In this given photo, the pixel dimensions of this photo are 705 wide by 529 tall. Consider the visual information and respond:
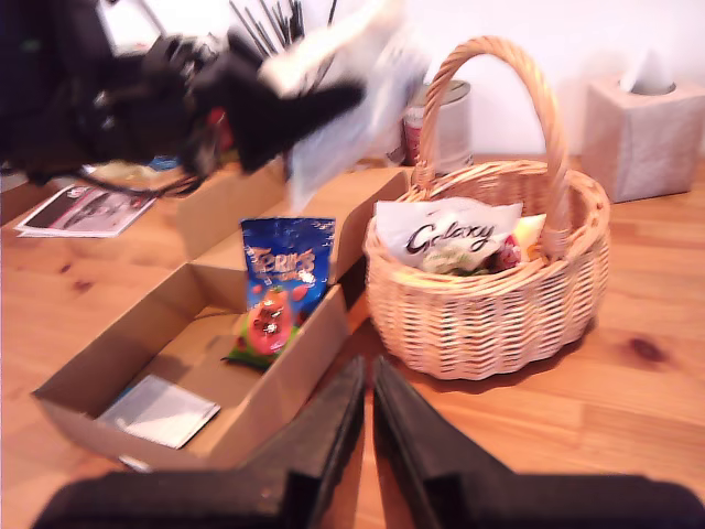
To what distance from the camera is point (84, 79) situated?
26.5cm

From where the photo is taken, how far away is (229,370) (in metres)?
0.508

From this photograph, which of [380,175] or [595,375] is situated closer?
[595,375]

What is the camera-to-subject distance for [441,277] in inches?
14.98

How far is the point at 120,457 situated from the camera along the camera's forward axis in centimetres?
42.4

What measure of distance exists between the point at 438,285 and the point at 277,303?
0.184 m

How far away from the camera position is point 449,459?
0.081m

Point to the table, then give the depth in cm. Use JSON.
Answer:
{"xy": [639, 431], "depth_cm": 38.3}

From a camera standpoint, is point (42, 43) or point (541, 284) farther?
point (541, 284)

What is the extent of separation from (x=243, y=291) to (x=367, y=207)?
0.556 ft

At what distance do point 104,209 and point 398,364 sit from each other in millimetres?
659

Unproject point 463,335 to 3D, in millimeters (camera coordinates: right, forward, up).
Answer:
(83, 398, -55)

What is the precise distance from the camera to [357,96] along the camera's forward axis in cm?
29.4

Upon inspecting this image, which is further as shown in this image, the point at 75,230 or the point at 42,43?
the point at 75,230

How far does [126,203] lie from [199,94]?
704 millimetres

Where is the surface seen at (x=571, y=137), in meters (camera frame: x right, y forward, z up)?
(0.318, 0.753, 0.195)

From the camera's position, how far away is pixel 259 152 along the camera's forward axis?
287 millimetres

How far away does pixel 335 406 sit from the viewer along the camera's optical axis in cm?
10.0
